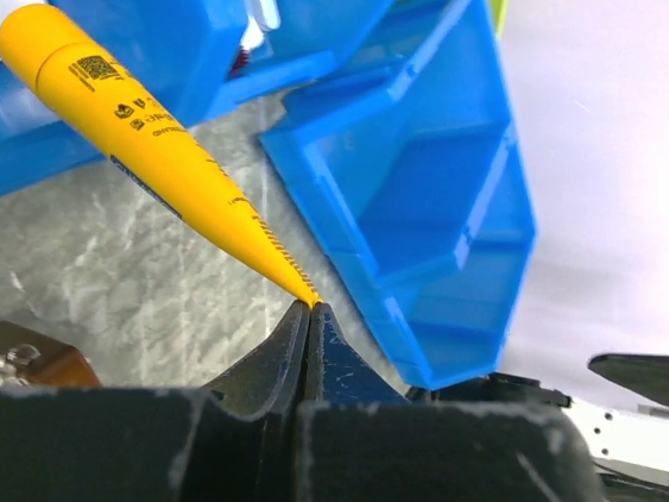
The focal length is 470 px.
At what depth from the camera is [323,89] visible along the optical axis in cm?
33.6

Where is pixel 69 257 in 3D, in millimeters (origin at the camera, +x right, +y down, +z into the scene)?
(-141, 3, 245)

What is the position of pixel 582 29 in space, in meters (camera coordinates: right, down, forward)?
(0.314, -0.280, 0.586)

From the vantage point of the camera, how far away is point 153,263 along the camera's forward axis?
0.934ft

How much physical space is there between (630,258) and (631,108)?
0.712 ft

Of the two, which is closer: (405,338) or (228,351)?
(228,351)

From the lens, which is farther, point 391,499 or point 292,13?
point 292,13

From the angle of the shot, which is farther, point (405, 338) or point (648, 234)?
point (648, 234)

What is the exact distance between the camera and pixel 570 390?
831 mm

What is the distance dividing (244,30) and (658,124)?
23.67 inches

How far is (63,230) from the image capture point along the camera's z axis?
9.54 inches

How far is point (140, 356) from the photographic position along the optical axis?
27.9 cm

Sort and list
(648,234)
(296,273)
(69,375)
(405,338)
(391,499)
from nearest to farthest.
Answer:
(391,499)
(296,273)
(69,375)
(405,338)
(648,234)

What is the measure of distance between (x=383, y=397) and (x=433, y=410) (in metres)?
0.044

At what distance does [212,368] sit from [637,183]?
610 millimetres

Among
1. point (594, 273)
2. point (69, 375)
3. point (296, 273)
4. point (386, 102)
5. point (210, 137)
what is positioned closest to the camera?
point (296, 273)

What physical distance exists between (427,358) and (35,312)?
363 millimetres

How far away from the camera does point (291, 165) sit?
0.324 metres

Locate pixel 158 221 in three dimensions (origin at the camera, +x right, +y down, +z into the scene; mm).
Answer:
(-109, -18, 286)

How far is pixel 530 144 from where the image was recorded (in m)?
0.683

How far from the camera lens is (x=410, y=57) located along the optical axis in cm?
30.8

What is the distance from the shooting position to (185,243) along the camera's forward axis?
30.2 centimetres

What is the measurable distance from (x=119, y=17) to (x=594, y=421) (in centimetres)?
53.4
